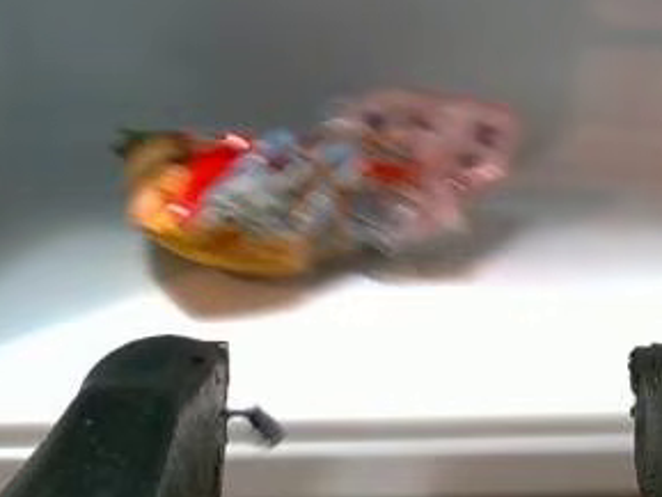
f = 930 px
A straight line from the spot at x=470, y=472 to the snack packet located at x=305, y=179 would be 0.108 m long.
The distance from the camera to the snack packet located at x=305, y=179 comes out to 0.308 m.
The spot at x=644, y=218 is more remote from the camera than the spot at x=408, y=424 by 0.102 m.
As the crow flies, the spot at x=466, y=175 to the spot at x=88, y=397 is 0.260 m.
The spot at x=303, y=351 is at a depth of 0.299 m.
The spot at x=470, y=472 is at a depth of 0.277 m.
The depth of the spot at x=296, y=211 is 0.307 m.
